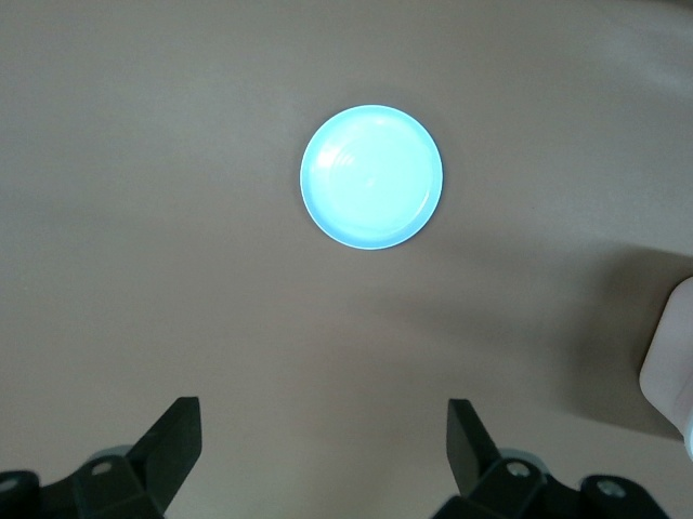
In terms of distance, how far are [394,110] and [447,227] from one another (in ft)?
0.554

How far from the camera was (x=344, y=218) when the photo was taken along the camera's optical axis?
573 millimetres

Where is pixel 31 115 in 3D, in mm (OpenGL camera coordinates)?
(-445, 209, -582)

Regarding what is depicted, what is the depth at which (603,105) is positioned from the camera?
53.1cm

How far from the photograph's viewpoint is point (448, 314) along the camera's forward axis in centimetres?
59.3

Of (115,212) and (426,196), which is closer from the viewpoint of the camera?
(426,196)

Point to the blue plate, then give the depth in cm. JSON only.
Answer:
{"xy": [370, 176], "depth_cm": 56.0}

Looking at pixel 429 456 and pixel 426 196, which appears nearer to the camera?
pixel 426 196

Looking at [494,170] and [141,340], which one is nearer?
[494,170]

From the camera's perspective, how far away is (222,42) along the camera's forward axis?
21.61 inches

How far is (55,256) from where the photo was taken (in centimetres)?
61.7

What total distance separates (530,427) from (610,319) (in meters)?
0.194

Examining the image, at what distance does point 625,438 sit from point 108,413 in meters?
0.786

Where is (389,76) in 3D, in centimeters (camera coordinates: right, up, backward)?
(5.1, 24.4, -54.2)

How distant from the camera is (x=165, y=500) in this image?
0.397ft

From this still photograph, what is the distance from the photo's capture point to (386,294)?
594mm

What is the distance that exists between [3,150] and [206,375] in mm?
433

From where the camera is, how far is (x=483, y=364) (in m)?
0.603
